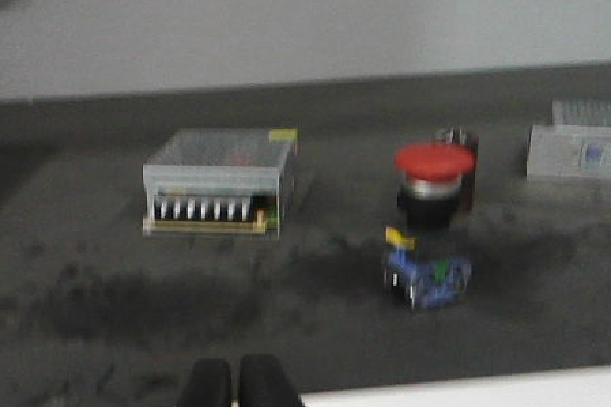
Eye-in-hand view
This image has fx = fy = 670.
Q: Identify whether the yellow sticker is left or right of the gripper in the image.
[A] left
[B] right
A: [B]
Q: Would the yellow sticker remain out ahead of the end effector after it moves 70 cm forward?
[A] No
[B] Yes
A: [A]
